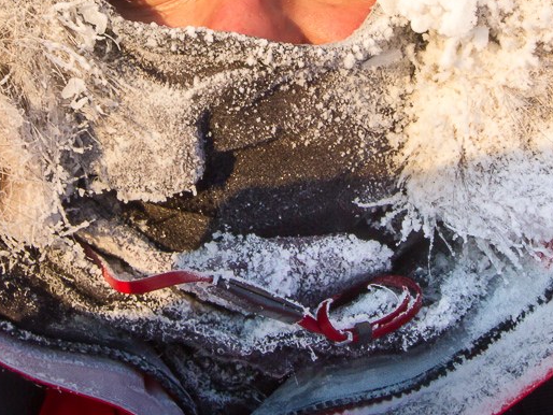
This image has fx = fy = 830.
Say the depth of the black face mask located at (254, 134).
Options: 194 millimeters | 378 millimeters
378 millimeters

